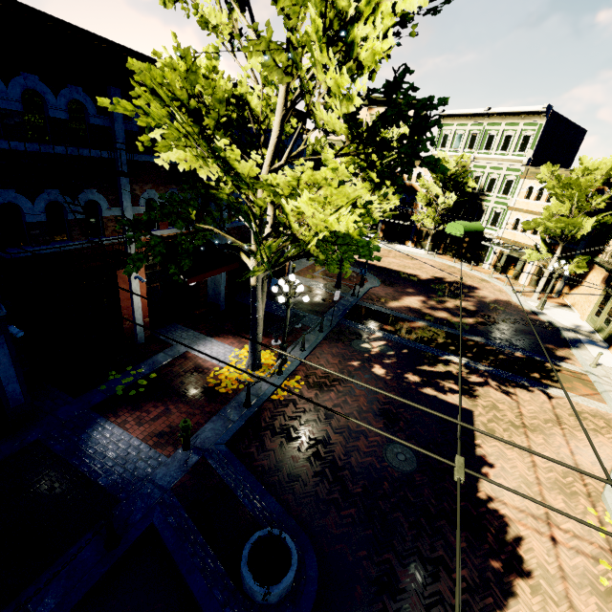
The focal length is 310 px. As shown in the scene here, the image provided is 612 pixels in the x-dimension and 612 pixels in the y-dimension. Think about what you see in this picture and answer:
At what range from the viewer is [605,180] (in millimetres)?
20312

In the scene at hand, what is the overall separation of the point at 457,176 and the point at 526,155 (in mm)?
5914

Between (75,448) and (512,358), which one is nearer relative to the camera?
(75,448)

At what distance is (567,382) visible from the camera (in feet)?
45.7

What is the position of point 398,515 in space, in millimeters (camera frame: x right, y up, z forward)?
(2229, -5070, 7391)

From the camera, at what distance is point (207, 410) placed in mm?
9391

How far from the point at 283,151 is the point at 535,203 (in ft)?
92.1

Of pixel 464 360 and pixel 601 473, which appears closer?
pixel 601 473

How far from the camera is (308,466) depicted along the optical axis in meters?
8.27

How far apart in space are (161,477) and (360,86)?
30.2 ft

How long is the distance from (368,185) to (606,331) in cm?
2121

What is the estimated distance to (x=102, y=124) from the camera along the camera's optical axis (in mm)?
8688

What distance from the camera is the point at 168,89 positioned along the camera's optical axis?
19.7ft

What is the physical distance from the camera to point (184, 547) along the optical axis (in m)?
6.09

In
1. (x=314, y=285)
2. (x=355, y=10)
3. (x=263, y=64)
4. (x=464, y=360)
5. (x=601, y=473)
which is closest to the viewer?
(x=355, y=10)

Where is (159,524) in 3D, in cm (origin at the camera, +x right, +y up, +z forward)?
(-307, -456, 639)

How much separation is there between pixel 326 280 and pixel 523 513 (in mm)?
16107

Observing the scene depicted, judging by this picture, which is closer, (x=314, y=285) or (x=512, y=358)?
(x=512, y=358)

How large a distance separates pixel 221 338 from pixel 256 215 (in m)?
6.98

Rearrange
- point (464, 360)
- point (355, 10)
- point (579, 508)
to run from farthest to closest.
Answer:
point (464, 360)
point (579, 508)
point (355, 10)

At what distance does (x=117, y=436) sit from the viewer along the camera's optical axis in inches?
320

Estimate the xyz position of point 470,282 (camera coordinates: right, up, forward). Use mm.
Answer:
(14487, 2058, 26875)

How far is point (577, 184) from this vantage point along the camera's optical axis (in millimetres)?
20062
